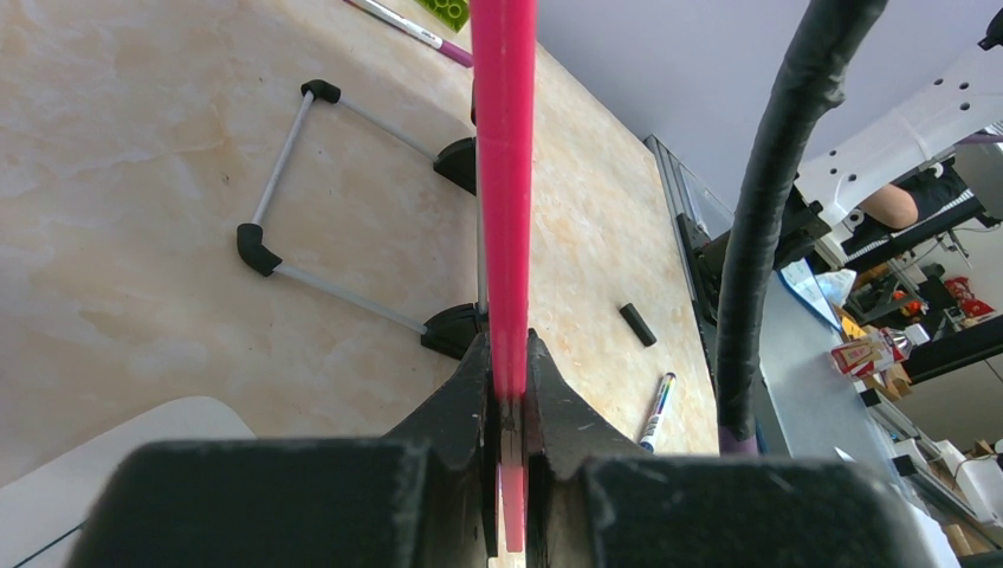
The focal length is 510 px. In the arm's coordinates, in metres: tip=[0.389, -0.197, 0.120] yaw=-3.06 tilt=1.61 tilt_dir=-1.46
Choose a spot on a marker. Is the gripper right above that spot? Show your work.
Marker: pixel (451, 50)
Where the gripper would land: (351, 471)
Offset right in the picture ≈ 0.003 m
Offset up in the picture ≈ 0.408 m
Picture right, in the arm's axes = (cos(yaw), sin(yaw)) = (cos(-3.06), sin(-3.06)) = (-0.997, -0.082)
Picture up, in the arm's axes = (-sin(yaw), cos(yaw)) = (0.082, -0.997)
Move = offset right · picture right + offset up · picture up = 0.003 · (-0.997, -0.082) + 0.408 · (0.082, -0.997) = (0.030, -0.407) m
Target = tip + move = (0.389, -0.197) + (0.030, -0.407) = (0.419, -0.604) m
Length of the move = √(0.030² + (-0.407)²) = 0.408 m
Lined up (within 0.02 m)? 0.408 ≥ 0.02, so no
